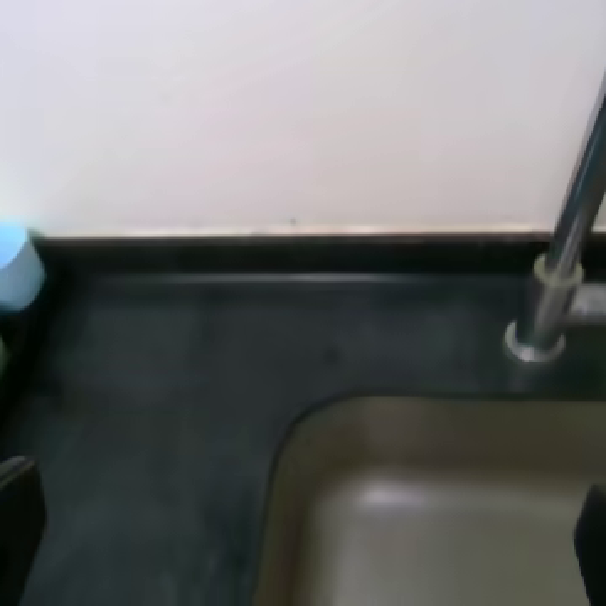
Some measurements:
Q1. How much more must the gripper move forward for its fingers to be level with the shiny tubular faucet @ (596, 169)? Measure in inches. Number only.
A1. 10.9

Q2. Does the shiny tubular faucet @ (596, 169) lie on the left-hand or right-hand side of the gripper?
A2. right

